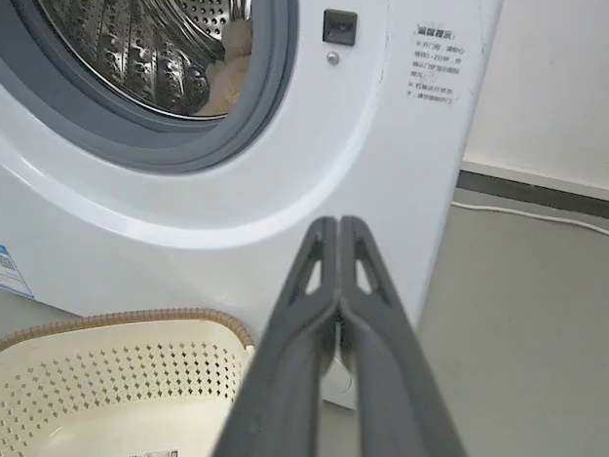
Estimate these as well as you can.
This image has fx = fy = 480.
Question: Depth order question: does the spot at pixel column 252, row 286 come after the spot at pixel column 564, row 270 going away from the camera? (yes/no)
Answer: No.

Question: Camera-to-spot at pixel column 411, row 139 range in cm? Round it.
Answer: 32

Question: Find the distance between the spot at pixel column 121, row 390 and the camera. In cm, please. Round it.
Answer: 60

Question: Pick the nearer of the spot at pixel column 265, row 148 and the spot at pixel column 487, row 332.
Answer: spot at pixel column 265, row 148

